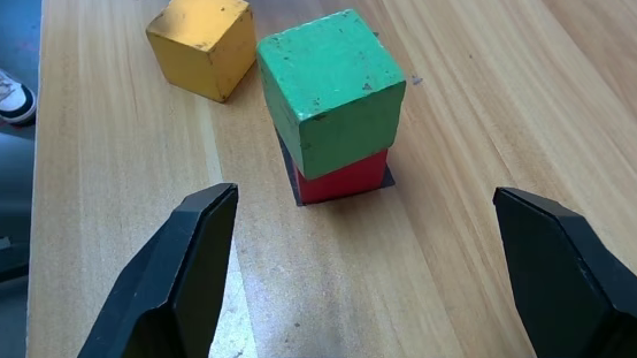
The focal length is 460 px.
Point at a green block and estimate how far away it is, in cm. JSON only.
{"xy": [332, 82], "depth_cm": 15.2}
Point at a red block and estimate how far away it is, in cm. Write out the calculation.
Location: (361, 176)
Edges: (297, 183), (384, 171)
Size in pixels = sqrt((384 - 297)^2 + (183 - 171)^2) = 88 px
Real size: about 4.0 cm
Depth = focal length * real size / size in pixels = 460 * 4.0 / 88 = 20.9 cm
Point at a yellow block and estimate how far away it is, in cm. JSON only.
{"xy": [202, 35], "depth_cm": 22.1}
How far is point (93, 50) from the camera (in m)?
0.268
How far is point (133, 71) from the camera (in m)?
0.260
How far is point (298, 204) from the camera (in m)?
0.217
